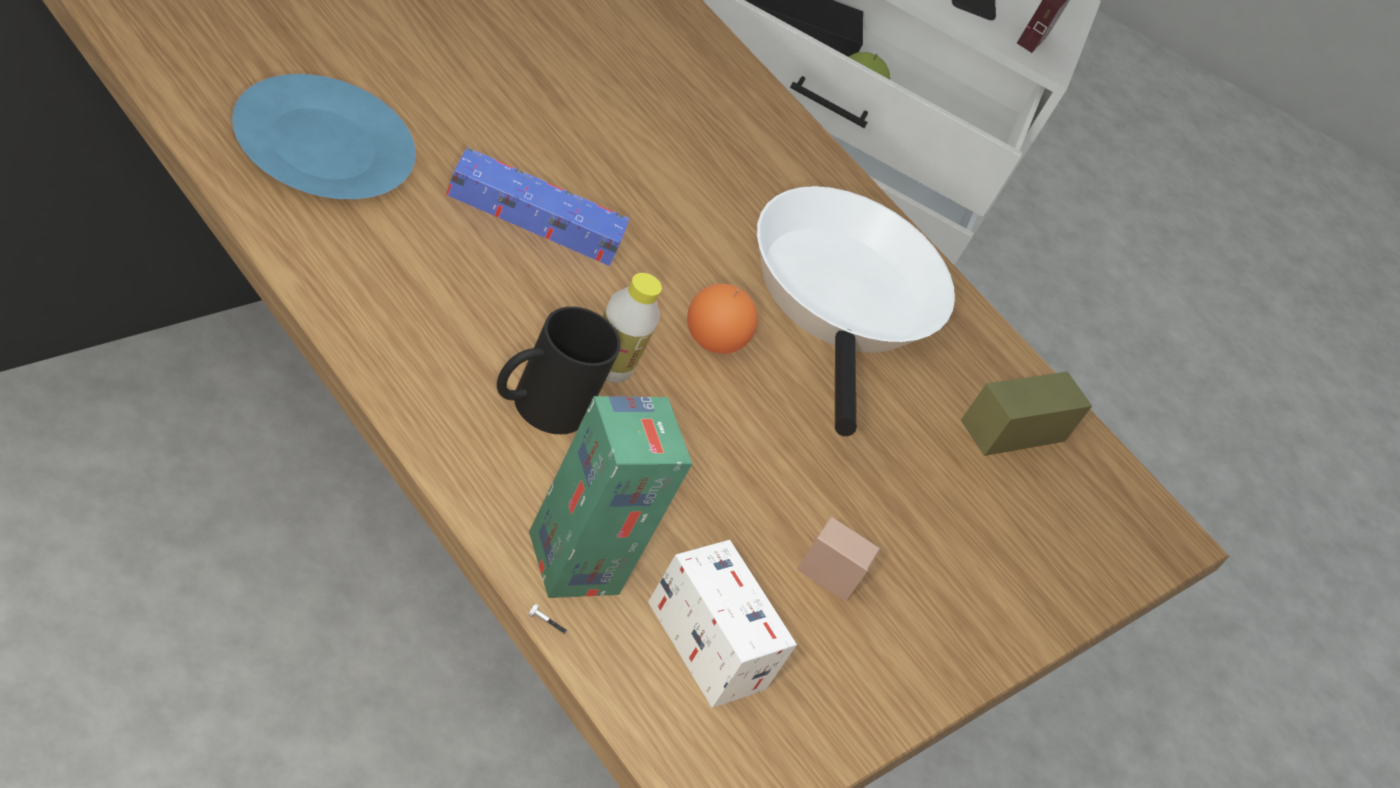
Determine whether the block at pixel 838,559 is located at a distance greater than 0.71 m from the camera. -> yes
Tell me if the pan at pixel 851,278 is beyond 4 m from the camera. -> no
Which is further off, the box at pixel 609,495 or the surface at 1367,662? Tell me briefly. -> Probably the surface at 1367,662.
